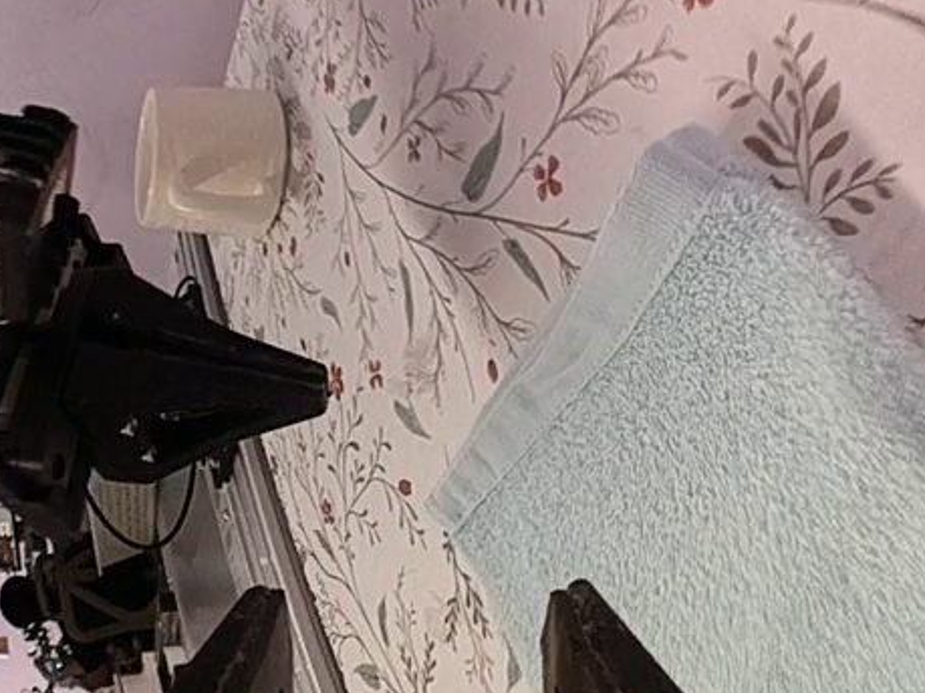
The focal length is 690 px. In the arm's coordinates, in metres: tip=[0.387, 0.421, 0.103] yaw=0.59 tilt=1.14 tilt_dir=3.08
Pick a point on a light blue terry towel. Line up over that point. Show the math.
Light blue terry towel: at (730, 444)
Going straight down, the gripper lands at: (729, 521)
Error right in the image ≈ 0.000 m
Error up in the image ≈ 0.017 m
Image right, in the arm's axes = (cos(yaw), sin(yaw)) = (cos(0.59), sin(0.59)) = (0.831, 0.556)
Image up, in the arm's axes = (-sin(yaw), cos(yaw)) = (-0.556, 0.831)
Move = error right · image right + error up · image up = 0.000 · (0.831, 0.556) + 0.017 · (-0.556, 0.831) = (-0.009, 0.014) m
Goal = tip + move = (0.387, 0.421) + (-0.009, 0.014) = (0.378, 0.435) m
Length of the move = √((-0.009)² + 0.014²) = 0.017 m
Already lined up (within 0.02 m)? 0.017 < 0.02, so yes
